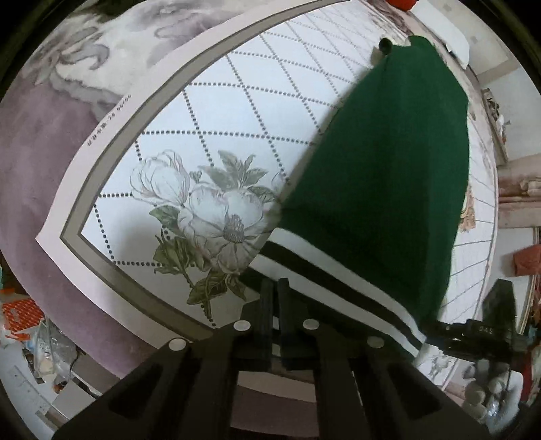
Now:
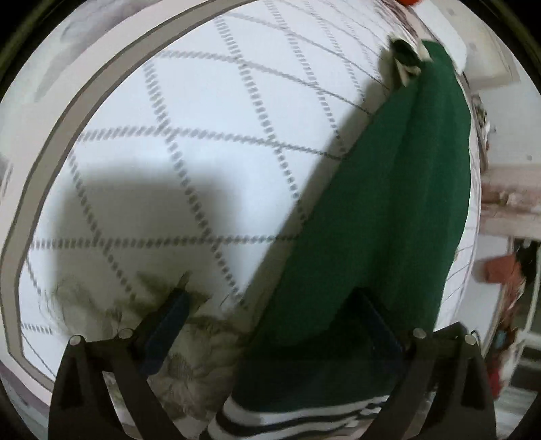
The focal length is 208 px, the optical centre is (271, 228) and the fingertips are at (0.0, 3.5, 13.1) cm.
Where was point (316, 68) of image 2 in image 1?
[323, 62]
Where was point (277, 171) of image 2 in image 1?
[303, 110]
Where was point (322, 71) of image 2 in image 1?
[327, 64]
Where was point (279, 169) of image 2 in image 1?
[304, 109]
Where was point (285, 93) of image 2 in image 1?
[304, 75]
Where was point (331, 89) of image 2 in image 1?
[334, 73]
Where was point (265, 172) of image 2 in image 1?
[296, 109]
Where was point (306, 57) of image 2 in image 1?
[316, 56]
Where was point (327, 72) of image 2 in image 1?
[330, 64]
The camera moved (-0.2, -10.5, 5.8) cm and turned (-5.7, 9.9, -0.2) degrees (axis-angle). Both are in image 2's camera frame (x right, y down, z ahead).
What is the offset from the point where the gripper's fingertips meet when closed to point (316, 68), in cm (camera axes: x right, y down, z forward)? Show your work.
Match in image 1: (323, 62)
Lens distortion: too large to triangulate
Estimated depth ≈ 12.0 cm
Right of the camera ≈ 3.4 cm
Down from the camera ≈ -12.1 cm
From the fingertips = (right, down, depth) − fingertips = (3.4, -12.1, 12.0) − (0.0, 3.5, 13.1) = (3.4, -15.6, -1.1) cm
Between the fingers? no
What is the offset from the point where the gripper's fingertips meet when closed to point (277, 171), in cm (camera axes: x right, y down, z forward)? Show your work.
Match in image 1: (303, 110)
Lens distortion: too large to triangulate
Estimated depth ≈ 11.5 cm
Right of the camera ≈ 0.3 cm
Down from the camera ≈ -3.3 cm
From the fingertips = (right, down, depth) − fingertips = (0.3, -3.3, 11.5) − (0.0, 3.5, 13.1) = (0.3, -6.8, -1.6) cm
Between the fingers? no
